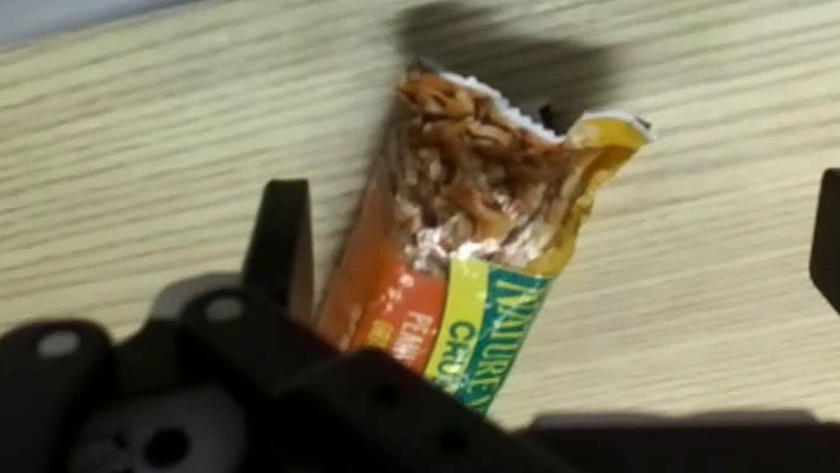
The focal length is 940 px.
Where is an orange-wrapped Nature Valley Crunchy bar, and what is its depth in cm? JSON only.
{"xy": [484, 184], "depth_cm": 17.4}
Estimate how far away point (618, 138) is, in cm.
17.5
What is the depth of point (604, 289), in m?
0.216
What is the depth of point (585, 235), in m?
0.209
